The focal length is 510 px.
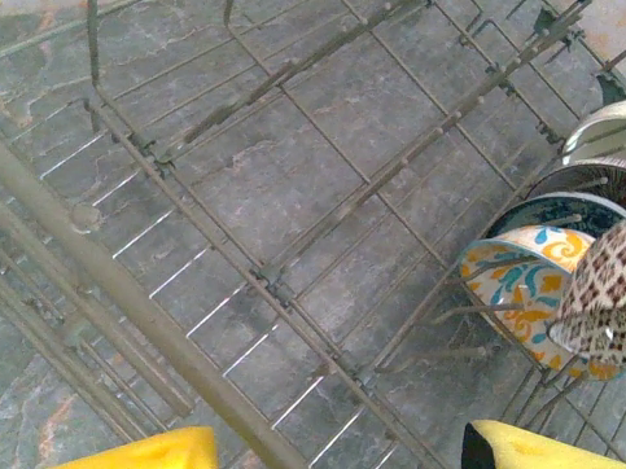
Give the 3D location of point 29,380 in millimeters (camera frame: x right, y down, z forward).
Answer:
(-158, 81, 283)

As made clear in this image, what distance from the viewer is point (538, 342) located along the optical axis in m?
0.37

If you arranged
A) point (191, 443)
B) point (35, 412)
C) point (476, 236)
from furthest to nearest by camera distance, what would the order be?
point (476, 236), point (35, 412), point (191, 443)

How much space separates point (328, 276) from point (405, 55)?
0.25 metres

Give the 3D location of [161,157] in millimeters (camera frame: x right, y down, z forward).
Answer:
(-105, -54, 362)

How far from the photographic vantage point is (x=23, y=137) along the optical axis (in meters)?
0.34

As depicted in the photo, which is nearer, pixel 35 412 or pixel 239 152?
pixel 35 412

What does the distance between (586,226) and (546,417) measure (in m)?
0.16

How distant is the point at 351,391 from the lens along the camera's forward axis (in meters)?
0.34

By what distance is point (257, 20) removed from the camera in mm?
444

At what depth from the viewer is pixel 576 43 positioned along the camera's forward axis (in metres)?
0.60

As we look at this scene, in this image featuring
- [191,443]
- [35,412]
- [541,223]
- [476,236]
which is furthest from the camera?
[476,236]

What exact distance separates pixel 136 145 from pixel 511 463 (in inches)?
13.36

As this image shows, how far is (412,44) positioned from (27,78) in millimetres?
333

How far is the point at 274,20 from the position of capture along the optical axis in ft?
1.48

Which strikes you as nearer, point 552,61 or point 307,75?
point 307,75

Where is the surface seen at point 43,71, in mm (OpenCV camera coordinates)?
(-184, -111, 359)

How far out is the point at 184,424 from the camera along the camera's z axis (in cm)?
30.0

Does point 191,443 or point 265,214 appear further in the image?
point 265,214

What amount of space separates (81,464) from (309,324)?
27.9cm

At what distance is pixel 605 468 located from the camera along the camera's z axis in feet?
0.23

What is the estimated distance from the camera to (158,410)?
299mm

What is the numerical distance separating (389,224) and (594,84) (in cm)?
35.7
